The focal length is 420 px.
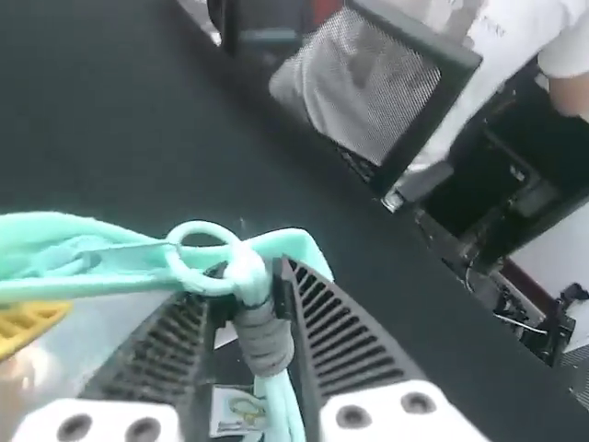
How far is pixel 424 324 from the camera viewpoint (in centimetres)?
41.6

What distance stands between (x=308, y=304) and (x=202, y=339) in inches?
1.10

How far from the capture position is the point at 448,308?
1.445 feet

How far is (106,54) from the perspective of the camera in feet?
1.606

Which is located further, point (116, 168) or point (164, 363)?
point (116, 168)

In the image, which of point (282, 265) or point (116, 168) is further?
point (116, 168)

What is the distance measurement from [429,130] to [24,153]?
496 millimetres

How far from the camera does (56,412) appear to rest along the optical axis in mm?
73

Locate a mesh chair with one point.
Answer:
[368, 92]

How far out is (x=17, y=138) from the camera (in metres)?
0.373

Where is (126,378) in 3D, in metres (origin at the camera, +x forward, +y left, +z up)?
(0.083, 0.032, -0.032)

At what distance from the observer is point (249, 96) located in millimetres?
544

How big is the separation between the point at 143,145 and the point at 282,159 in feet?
0.506

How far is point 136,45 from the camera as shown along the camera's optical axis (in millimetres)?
522

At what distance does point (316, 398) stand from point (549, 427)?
0.431 meters

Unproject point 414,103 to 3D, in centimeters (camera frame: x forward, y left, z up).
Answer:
(60.5, -18.1, 16.1)

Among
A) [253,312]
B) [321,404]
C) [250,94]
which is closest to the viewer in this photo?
[321,404]

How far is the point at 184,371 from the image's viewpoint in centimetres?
8.7
